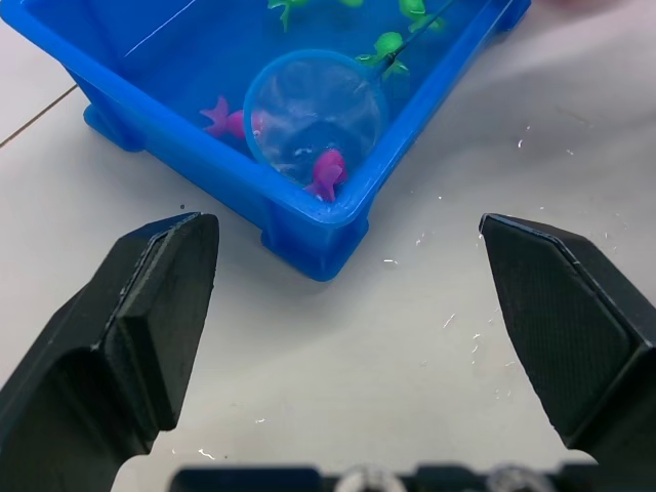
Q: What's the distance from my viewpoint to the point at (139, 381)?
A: 6.2 cm.
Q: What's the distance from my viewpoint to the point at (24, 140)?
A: 26.3 cm.
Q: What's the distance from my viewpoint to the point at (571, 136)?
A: 27.7 cm.
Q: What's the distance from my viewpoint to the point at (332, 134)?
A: 23.2 cm.
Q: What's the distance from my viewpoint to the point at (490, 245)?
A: 9.6 cm.
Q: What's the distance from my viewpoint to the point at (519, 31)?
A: 31.7 cm.
